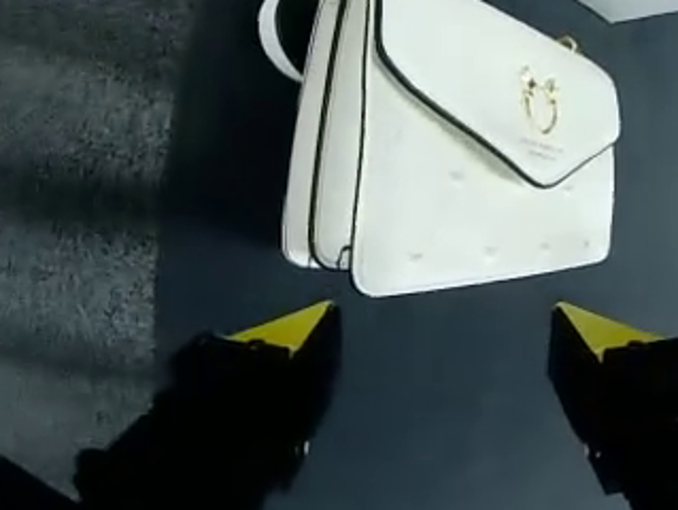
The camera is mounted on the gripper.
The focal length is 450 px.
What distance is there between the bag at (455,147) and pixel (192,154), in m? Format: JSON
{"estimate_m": 0.125}
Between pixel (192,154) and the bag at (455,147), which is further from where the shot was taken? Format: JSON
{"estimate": "pixel (192,154)"}
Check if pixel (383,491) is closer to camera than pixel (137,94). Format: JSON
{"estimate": false}
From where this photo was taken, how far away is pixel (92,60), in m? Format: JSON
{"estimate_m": 0.180}
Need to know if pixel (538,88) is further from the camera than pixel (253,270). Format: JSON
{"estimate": false}
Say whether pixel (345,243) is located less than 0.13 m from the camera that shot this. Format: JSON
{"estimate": false}
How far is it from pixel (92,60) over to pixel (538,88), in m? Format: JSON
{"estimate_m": 0.220}
